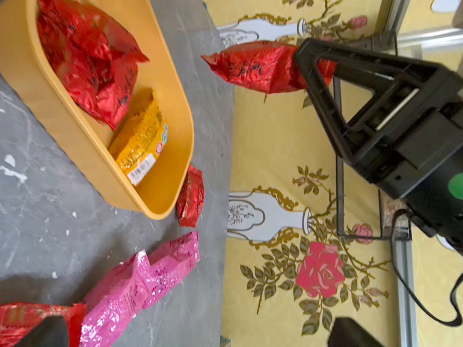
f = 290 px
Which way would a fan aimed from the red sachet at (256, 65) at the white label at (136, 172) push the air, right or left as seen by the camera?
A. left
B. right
A
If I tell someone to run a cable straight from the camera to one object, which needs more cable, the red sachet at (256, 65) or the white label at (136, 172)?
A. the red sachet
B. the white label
B
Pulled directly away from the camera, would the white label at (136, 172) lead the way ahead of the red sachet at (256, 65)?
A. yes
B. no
A
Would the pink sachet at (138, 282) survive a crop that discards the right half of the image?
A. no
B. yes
B
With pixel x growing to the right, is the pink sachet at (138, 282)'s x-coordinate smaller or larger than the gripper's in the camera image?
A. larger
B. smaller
B
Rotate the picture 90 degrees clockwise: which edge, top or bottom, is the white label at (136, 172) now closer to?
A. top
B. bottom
A
